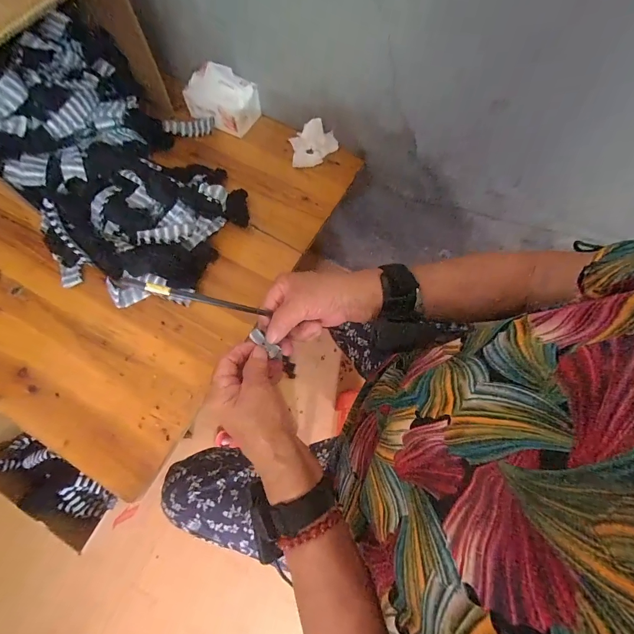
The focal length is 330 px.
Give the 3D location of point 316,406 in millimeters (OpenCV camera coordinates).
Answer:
(-3, 271, 985)

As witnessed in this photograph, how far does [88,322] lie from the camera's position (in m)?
0.559

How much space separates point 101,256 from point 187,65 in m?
0.476

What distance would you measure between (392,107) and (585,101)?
0.902 ft

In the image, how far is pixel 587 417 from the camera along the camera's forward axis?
183 mm

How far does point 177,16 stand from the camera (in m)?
0.610

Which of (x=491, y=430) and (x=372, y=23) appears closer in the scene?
(x=491, y=430)

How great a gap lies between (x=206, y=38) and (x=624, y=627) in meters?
0.869

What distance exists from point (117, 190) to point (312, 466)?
1.932ft

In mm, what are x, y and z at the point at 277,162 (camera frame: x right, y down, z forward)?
(-84, -325, 702)

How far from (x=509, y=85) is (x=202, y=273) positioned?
0.554 metres

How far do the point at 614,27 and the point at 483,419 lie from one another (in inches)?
18.68

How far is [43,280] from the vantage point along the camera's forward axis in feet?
1.914

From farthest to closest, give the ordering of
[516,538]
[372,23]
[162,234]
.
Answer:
[162,234], [372,23], [516,538]

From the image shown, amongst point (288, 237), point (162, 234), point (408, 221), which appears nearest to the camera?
point (162, 234)

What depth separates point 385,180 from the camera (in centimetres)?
72.0

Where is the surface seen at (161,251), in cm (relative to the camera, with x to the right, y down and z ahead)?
(-26.9, -11.3, 57.4)

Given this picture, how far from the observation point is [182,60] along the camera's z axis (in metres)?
0.716

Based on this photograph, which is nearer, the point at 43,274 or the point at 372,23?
the point at 372,23

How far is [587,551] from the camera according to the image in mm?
144

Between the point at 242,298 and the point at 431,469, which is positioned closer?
the point at 431,469

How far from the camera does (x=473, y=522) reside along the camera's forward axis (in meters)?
0.199

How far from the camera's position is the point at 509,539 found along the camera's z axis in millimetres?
175
